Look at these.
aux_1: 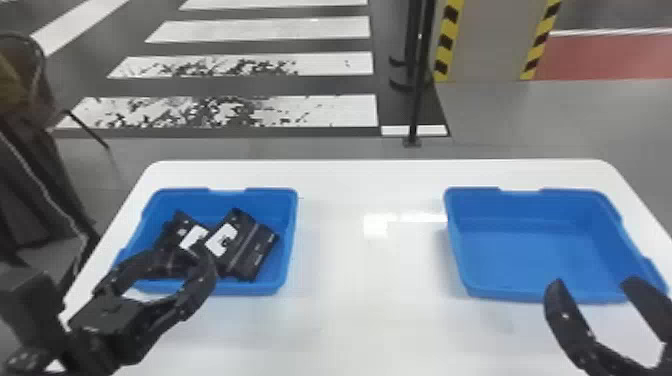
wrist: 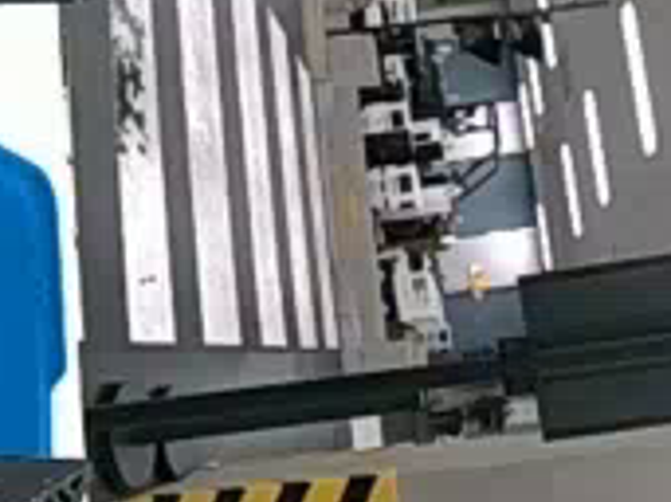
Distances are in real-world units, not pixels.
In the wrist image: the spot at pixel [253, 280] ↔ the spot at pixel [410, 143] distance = 467 centimetres.
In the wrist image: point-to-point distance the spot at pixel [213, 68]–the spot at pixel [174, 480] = 197 centimetres.
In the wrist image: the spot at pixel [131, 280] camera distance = 281 centimetres.
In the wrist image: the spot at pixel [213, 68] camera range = 401 centimetres.
